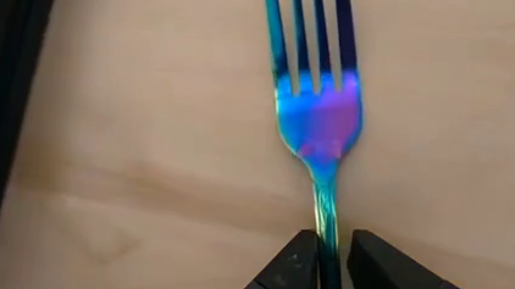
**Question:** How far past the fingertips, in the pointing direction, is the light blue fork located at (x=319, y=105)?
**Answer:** 0.3 in.

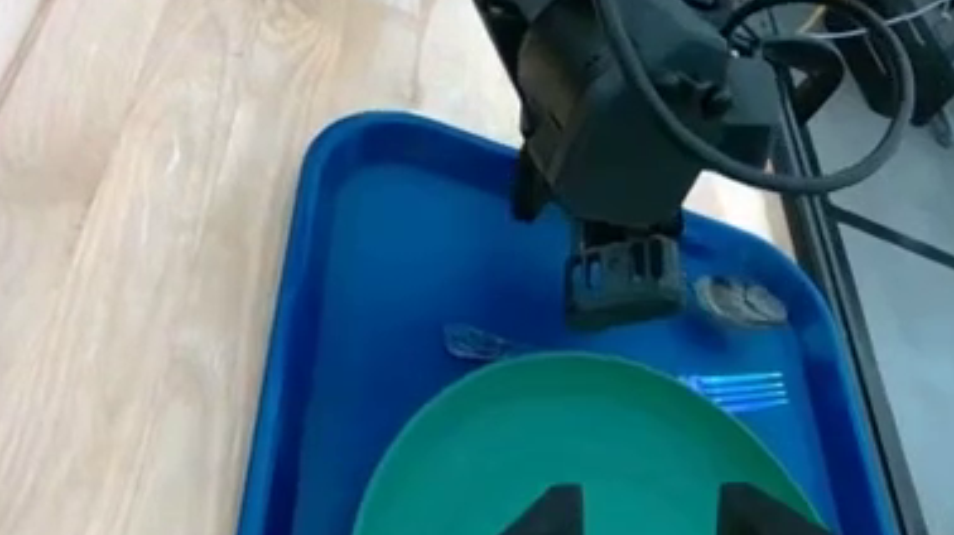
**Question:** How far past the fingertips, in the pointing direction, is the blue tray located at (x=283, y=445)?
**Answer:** 8.1 in.

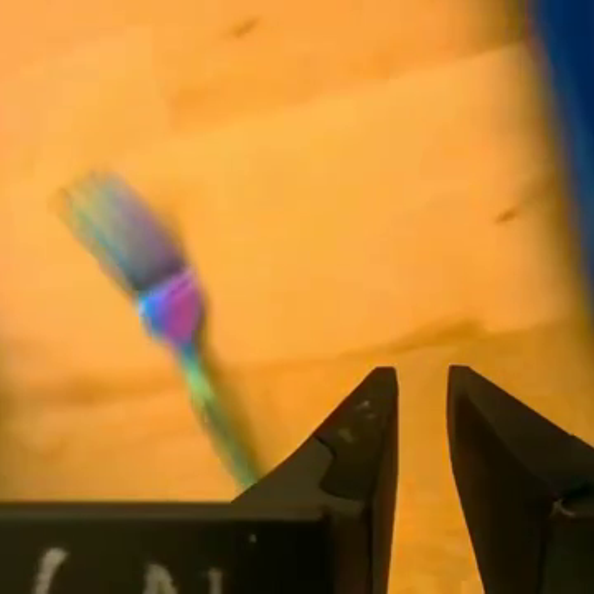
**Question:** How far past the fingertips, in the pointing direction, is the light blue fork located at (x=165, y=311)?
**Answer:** 3.3 in.

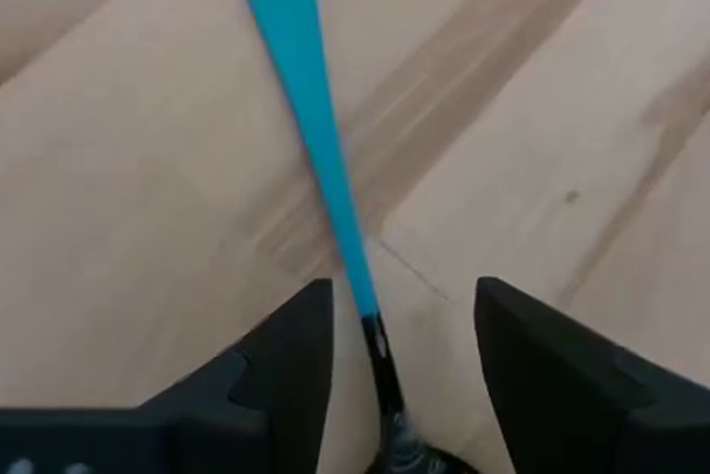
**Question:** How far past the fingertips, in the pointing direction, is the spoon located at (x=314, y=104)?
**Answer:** 1.8 in.

